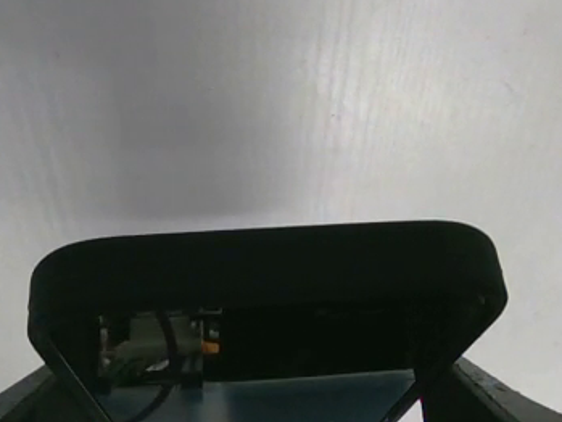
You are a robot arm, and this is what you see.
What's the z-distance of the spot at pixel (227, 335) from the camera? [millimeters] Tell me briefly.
Measured from the camera, the spot at pixel (227, 335) is 98 millimeters away.

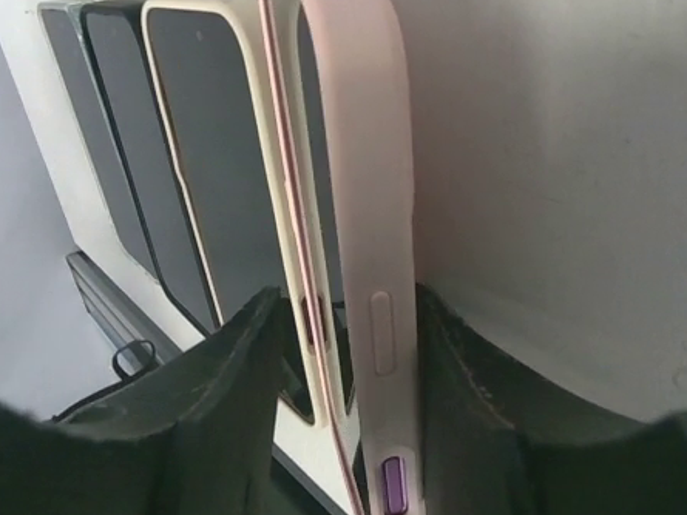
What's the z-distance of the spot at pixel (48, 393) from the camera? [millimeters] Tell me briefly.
Measured from the camera, the spot at pixel (48, 393) is 714 millimeters away.

